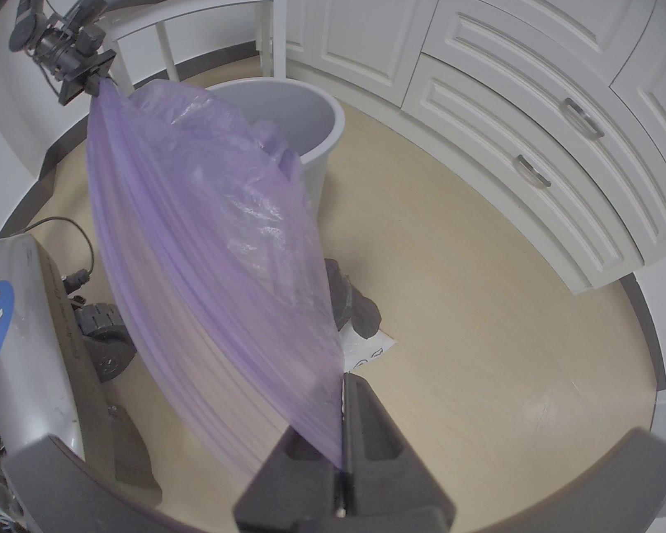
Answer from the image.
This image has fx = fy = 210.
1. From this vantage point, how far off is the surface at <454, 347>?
In this image, the depth of the surface at <454, 347> is roughly 0.351 m.
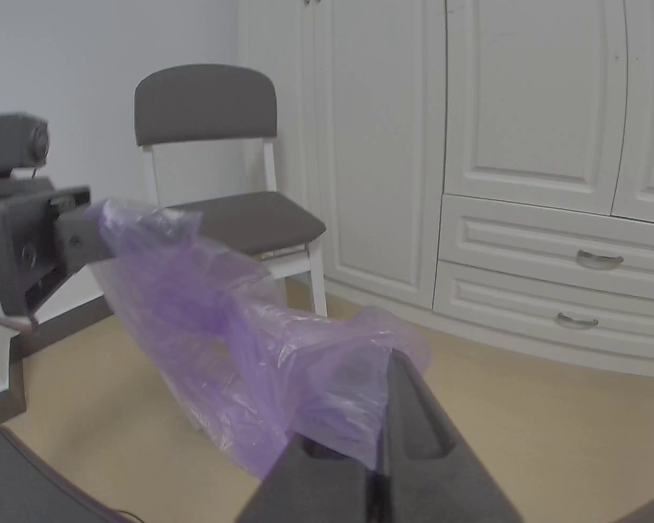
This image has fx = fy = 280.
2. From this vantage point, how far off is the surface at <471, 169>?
In this image, the depth of the surface at <471, 169> is roughly 0.557 m.
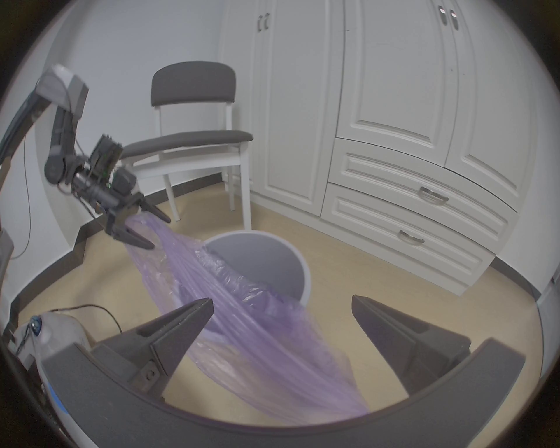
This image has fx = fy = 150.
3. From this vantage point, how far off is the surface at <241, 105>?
In this image, the depth of the surface at <241, 105> is roughly 0.688 m.
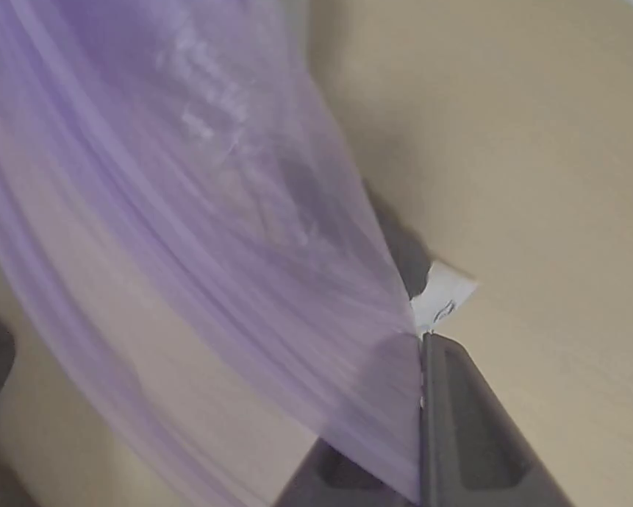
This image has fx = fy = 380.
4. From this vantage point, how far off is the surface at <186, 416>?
In this image, the depth of the surface at <186, 416> is roughly 0.327 m.
